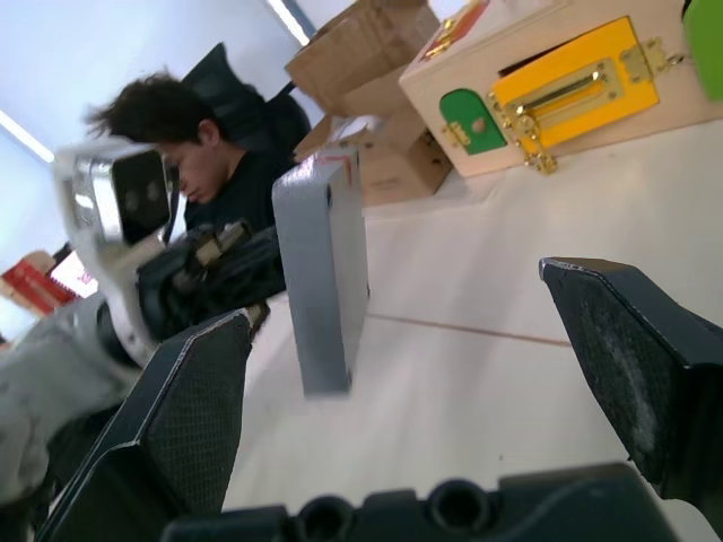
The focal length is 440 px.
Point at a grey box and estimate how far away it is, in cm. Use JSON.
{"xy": [318, 197], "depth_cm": 11.8}
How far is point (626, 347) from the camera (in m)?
0.071
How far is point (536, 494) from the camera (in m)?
0.047
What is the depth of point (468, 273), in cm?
36.1
